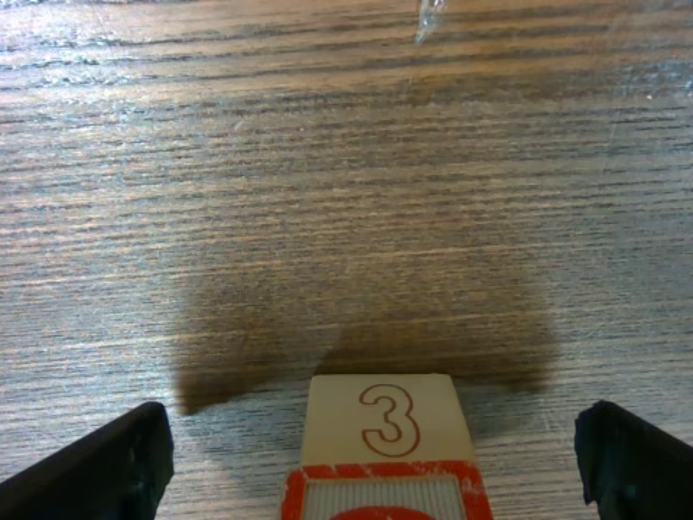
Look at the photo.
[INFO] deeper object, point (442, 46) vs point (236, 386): point (236, 386)
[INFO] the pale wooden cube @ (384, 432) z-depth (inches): 3.3
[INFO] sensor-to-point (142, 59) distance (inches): 3.2
